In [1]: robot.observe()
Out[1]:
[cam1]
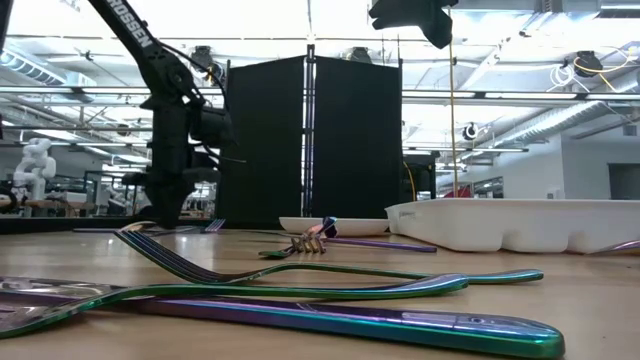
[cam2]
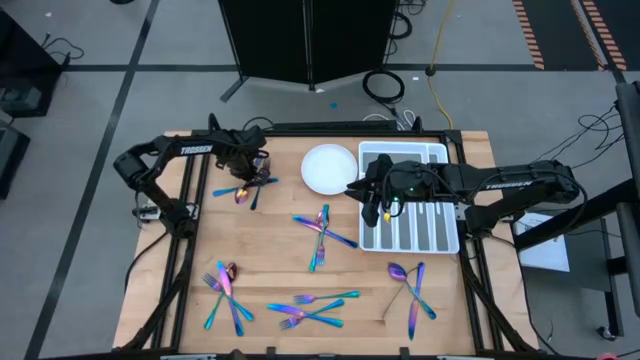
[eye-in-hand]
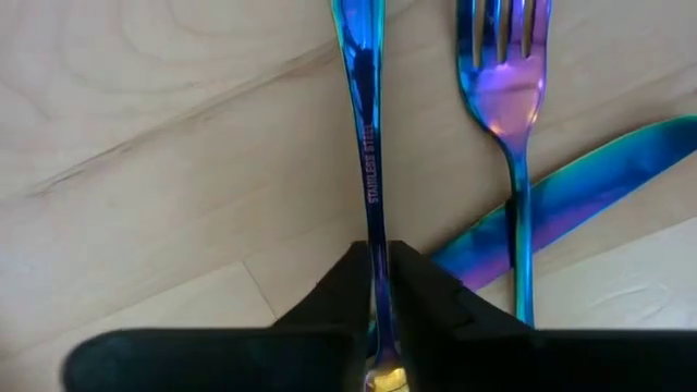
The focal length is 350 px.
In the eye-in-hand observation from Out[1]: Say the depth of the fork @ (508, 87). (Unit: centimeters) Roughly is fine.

Close to 10 centimetres.

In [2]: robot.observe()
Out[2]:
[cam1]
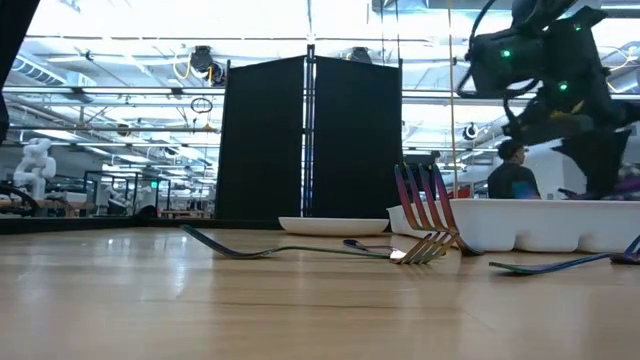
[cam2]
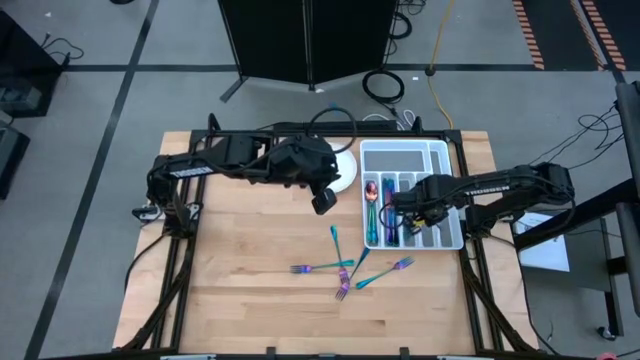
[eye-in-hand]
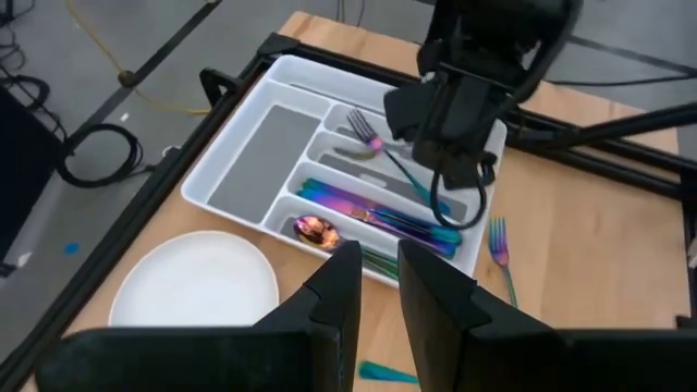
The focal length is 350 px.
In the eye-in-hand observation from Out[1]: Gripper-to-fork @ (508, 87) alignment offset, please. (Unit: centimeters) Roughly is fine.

Slide 3 centimetres right and 5 centimetres up.

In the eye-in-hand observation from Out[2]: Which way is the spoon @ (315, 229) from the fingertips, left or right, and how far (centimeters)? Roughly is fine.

6 centimetres left.

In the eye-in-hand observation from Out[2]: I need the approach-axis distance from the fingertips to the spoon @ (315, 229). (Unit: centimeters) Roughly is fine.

Estimated 33 centimetres.

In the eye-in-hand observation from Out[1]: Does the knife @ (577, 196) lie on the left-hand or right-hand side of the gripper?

Right, judging by the image.

